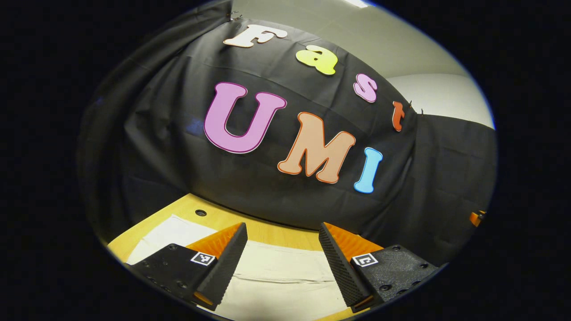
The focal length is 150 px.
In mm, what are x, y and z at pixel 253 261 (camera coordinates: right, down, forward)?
(-89, 313, 303)

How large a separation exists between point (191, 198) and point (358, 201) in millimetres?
825

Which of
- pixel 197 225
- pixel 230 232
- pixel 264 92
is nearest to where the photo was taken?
pixel 230 232

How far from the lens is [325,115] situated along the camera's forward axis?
1.961 feet

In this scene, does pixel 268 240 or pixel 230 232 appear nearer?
pixel 230 232

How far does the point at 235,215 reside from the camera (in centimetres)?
55.6

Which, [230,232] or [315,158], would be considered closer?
[230,232]

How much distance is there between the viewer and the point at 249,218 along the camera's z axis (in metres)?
0.57

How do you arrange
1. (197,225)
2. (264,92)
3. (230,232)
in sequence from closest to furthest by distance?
1. (230,232)
2. (197,225)
3. (264,92)

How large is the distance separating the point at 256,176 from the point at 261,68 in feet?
1.81

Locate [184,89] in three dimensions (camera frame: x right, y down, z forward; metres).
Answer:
(-0.455, -0.376, 0.437)

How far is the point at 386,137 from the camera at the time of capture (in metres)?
0.68

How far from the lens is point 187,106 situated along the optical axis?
0.47 m

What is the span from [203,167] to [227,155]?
134mm

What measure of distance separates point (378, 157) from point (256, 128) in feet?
2.14

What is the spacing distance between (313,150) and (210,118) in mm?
468

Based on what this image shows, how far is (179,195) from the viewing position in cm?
56.0

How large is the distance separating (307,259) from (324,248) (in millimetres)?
374

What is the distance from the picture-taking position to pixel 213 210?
0.53 metres

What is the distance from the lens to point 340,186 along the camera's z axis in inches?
25.43

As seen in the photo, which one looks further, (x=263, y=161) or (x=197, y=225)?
(x=263, y=161)

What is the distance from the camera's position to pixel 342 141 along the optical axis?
0.62 metres

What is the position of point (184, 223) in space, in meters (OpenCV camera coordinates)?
(-0.336, 0.229, 0.348)
